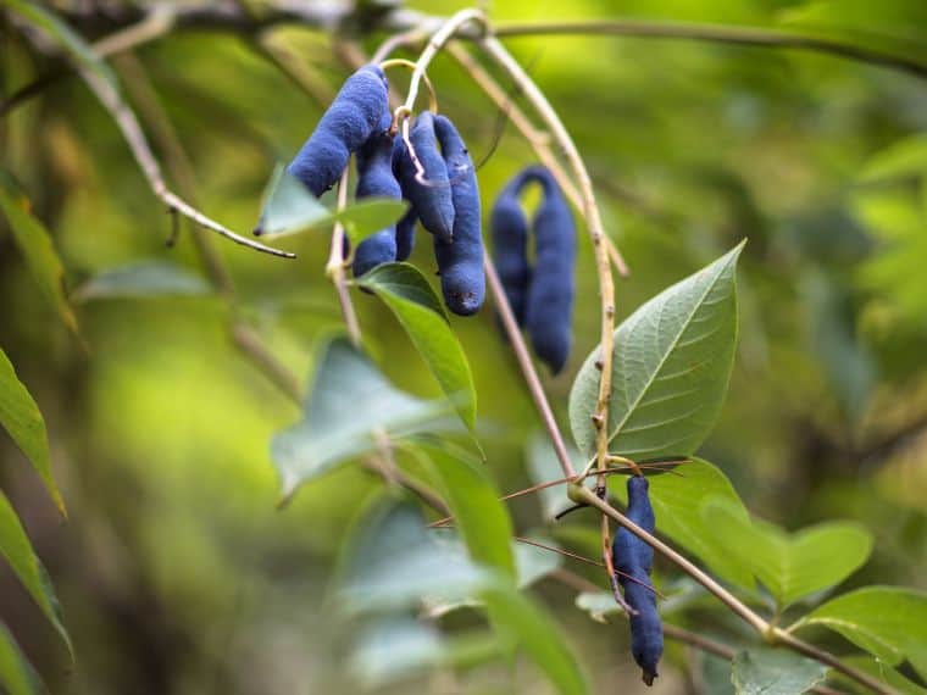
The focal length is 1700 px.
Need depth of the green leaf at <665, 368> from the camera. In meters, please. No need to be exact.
Approximately 0.64 m.
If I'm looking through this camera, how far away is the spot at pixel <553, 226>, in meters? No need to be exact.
The spot at pixel <553, 226> sits about 0.72 m away.
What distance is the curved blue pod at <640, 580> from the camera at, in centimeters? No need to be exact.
60 cm.
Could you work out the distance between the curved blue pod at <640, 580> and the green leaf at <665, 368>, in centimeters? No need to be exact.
Roughly 9 cm in a straight line.
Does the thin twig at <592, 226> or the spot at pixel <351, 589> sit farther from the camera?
The thin twig at <592, 226> is further.
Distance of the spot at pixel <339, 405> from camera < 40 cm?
No.
